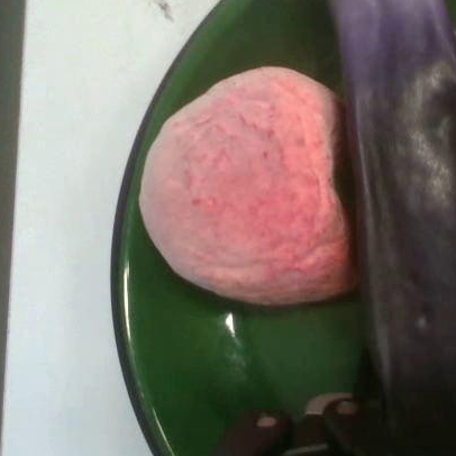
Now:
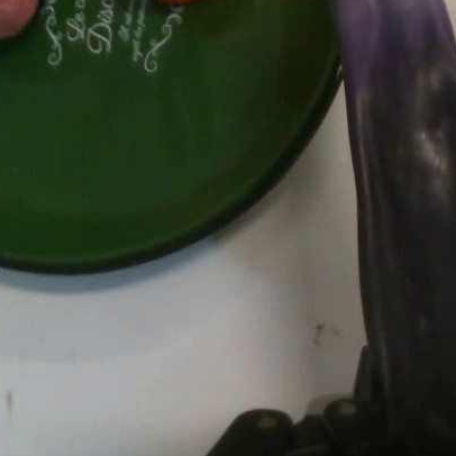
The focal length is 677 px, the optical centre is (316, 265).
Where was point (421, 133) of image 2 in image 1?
moved
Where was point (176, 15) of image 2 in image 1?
out of view
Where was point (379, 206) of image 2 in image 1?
moved
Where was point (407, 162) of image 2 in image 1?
moved
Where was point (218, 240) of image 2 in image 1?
out of view
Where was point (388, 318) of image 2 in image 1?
moved
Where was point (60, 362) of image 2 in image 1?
out of view
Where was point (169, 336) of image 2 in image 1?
out of view
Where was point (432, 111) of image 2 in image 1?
moved
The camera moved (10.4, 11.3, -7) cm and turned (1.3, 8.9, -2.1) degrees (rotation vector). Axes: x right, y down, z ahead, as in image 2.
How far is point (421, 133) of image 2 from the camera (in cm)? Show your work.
Same point in image 1: it moved, so can't triangulate
Estimated depth ≈ 16.2 cm
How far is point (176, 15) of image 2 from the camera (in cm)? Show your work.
Same point in image 1: out of view, so can't triangulate
Estimated depth ≈ 29.3 cm
